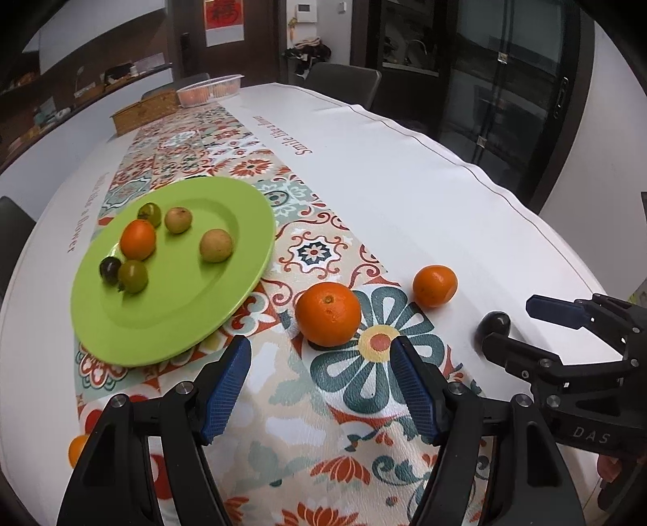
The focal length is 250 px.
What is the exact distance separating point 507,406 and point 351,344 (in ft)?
0.350

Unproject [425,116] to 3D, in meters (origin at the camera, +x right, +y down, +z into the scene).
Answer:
(1.041, -1.579, 1.953)

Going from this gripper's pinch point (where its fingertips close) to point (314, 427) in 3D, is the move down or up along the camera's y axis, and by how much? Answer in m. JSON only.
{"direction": "down", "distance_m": 0.052}

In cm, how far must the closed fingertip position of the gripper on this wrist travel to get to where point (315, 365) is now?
2.7

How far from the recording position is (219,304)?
15.3 centimetres

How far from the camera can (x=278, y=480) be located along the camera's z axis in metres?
0.102

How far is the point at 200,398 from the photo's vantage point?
70 mm

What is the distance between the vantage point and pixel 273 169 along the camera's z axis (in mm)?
296

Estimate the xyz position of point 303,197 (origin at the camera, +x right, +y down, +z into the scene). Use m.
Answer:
(-0.018, -0.082, 0.255)

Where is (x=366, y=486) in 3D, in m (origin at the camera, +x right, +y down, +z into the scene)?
(0.026, 0.118, 0.100)

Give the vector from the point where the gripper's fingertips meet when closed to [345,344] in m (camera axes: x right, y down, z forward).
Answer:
(0.017, 0.010, 0.026)

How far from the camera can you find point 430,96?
178.6 centimetres

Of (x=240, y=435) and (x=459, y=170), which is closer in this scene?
(x=240, y=435)

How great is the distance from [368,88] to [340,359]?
64.1cm

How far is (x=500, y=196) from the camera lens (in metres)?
0.287

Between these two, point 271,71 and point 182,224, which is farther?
point 271,71

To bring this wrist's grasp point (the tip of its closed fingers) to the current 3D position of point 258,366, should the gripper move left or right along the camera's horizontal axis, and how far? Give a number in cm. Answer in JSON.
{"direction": "left", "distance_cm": 3.9}

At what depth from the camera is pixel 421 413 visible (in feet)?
0.240

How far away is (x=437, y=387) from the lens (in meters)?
0.075

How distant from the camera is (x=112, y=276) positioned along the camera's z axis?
0.537 feet

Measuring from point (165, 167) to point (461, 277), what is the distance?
44.2cm

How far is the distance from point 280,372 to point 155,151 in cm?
50.9

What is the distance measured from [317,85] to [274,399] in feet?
2.864

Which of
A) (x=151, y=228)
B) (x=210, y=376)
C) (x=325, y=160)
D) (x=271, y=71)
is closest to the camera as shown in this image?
(x=210, y=376)

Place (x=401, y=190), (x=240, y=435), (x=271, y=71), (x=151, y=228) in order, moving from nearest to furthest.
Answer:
(x=240, y=435) → (x=151, y=228) → (x=401, y=190) → (x=271, y=71)

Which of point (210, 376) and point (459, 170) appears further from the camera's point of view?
point (459, 170)

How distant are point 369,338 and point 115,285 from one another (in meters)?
0.225
